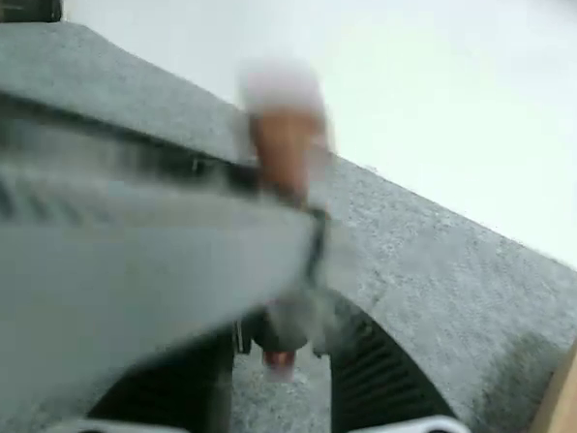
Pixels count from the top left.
<question>From where this photo was taken, how far away is the spot at pixel (419, 293)?</question>
<answer>Roughly 13 in from the viewpoint.</answer>
<question>Estimate the camera's range to the spot at pixel (395, 404).</question>
<answer>I'd say 3 in.</answer>
<question>Find the difference in distance from the camera, the spot at pixel (277, 78) versus the spot at pixel (370, 338).</question>
<answer>About 15 in further away.</answer>
<question>Find the distance between the spot at pixel (300, 40) and the spot at pixel (395, 404).</question>
<answer>17 in or so.</answer>
<question>Not the pixel distance, the real one: how far is the spot at pixel (419, 293) from the spot at pixel (379, 77)?</question>
<answer>I'd say 9 in.</answer>
<question>What's the camera's distance to the spot at pixel (379, 77)?</question>
<answer>Roughly 17 in from the viewpoint.</answer>
<question>Under 33 in from the camera, the spot at pixel (367, 152)? Return a boolean.</question>
<answer>True</answer>
<question>Compute the depth of the spot at pixel (300, 40) in camera coordinates.</question>
<answer>Close to 18 in.</answer>
